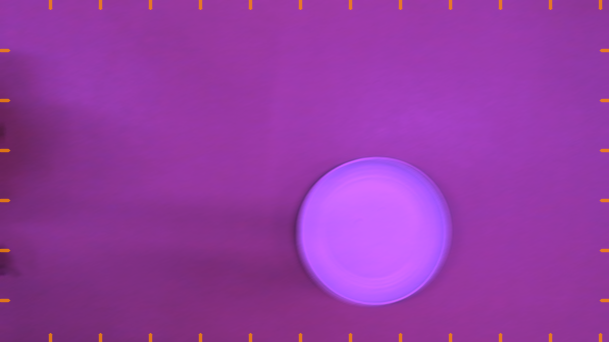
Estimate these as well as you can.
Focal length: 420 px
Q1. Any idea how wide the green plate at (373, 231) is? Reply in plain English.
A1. It measures about 22.4 cm.

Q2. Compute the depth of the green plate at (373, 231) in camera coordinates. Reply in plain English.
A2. It's 63.6 cm away.

